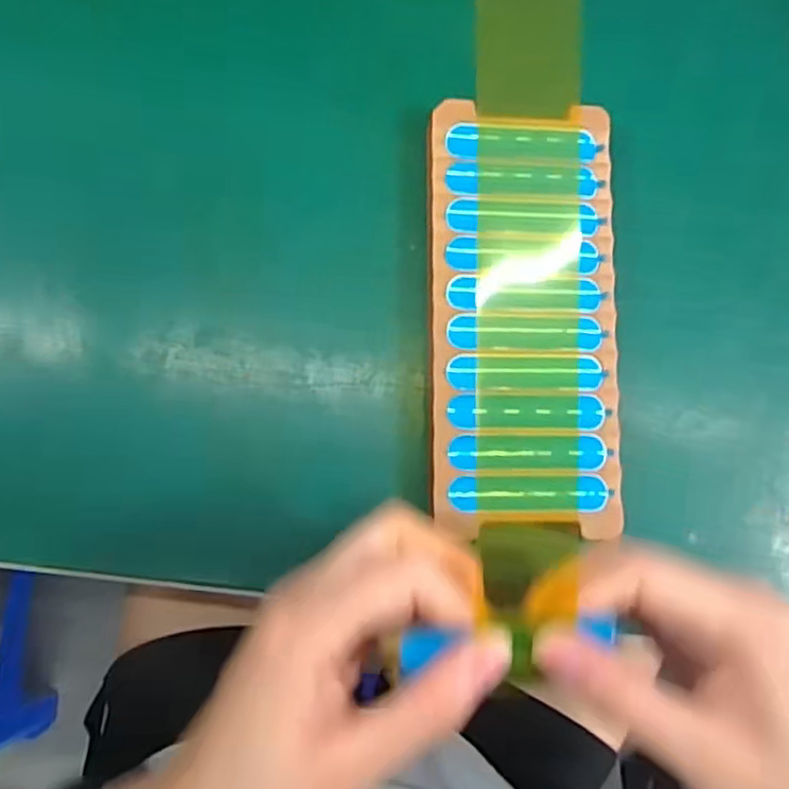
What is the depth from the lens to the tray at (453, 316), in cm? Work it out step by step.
Edge pixels: (467, 99), (472, 535)
Actual size across the view: about 17.8 cm
Size in the image = sqrt((472 - 467)^2 + (535 - 99)^2) = 436 px
Focal length: about 680 px
Distance from the camera = focal length * actual size / size in the image = 680 * 17.8 / 436 = 27.8 cm
